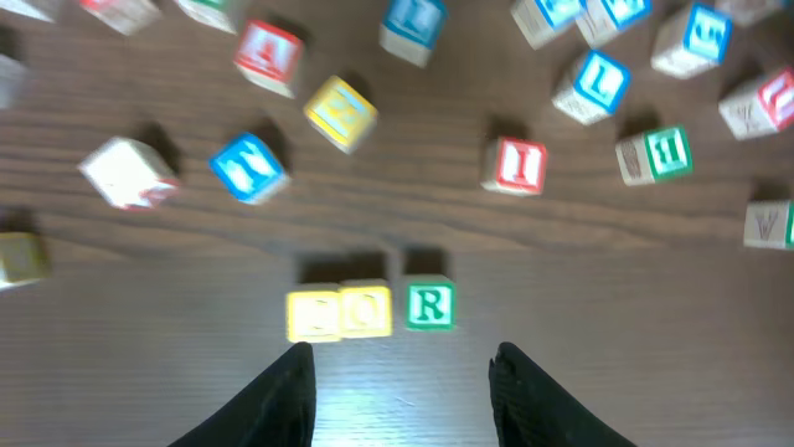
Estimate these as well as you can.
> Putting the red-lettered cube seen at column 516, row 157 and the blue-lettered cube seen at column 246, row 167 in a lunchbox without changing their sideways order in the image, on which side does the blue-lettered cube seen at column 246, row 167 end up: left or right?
left
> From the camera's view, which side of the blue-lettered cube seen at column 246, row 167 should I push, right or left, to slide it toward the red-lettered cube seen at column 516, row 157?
left
